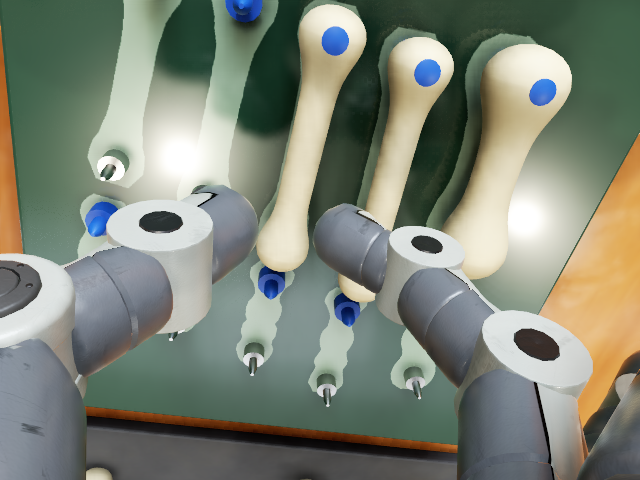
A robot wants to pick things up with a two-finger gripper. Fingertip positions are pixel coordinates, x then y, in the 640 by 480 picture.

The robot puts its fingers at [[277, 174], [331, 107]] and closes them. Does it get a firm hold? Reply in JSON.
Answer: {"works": false, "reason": "too_narrow"}

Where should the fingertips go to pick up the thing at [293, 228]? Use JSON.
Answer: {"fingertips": [[258, 129], [349, 148]]}

